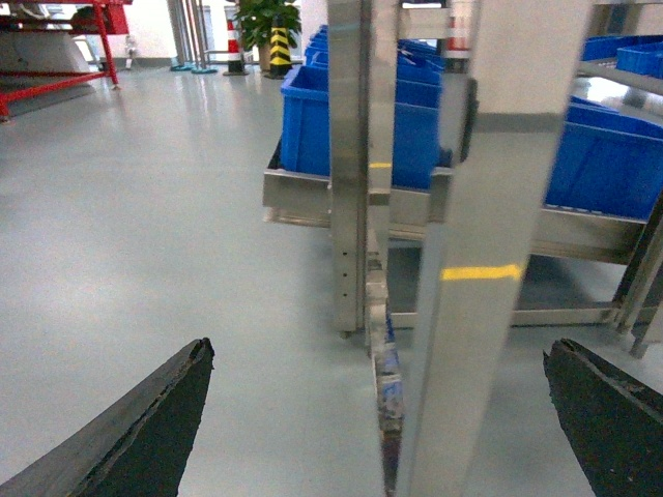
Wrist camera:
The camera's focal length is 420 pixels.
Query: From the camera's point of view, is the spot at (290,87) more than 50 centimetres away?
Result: Yep.
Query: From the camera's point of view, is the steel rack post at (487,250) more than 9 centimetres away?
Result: Yep.
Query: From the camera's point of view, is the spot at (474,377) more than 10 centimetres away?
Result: Yep.
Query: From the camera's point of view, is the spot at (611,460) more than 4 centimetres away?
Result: Yep.
